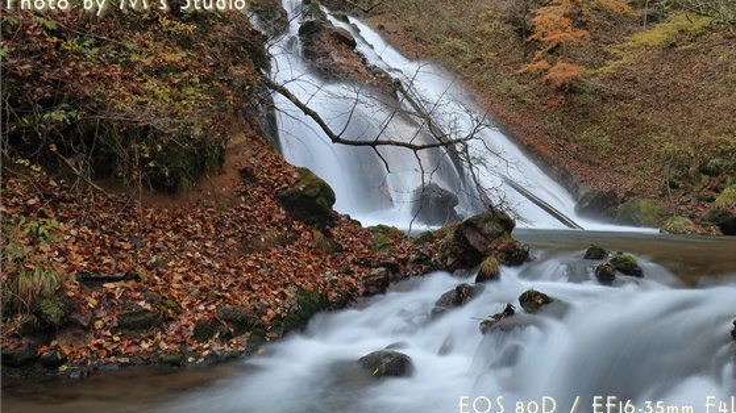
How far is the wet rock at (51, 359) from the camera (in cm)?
494.1
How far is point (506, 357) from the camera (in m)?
5.88
